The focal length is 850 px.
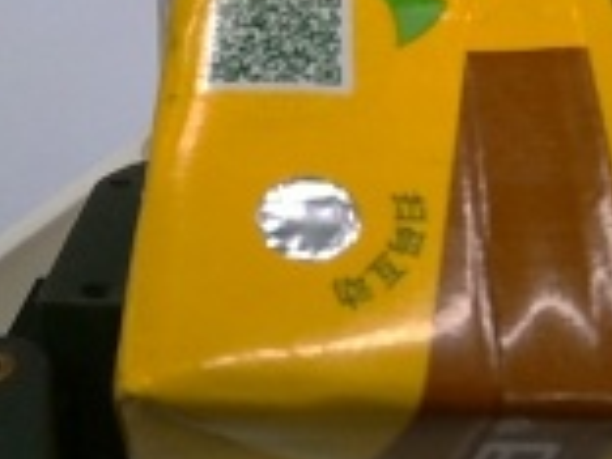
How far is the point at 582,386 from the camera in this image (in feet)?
0.191

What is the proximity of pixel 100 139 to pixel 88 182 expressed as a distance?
106 millimetres

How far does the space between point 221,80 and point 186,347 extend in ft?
0.076

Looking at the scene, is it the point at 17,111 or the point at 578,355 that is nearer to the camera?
the point at 578,355

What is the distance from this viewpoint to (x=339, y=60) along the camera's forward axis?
0.233ft

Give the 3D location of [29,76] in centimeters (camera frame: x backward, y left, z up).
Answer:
(-30.1, 10.0, 5.5)

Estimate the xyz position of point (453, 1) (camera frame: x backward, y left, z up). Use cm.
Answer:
(-7.5, -1.3, 2.0)

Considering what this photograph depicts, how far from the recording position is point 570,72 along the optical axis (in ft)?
0.238

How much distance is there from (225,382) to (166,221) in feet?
0.043

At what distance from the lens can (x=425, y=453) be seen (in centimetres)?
6.3

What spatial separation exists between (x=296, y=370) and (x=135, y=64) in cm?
27.2

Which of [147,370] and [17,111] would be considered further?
[17,111]

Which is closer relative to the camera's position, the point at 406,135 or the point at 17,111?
the point at 406,135

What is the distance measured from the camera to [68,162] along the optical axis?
287mm

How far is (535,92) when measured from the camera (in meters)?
0.071

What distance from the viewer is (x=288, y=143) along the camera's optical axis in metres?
0.066

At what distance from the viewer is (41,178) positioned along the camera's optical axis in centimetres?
28.2

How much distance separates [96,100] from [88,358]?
234 mm

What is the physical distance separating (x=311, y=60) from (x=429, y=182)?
1.5 centimetres

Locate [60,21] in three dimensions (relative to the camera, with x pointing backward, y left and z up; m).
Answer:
(-0.316, 0.093, 0.079)

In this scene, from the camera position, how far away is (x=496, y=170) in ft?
0.219
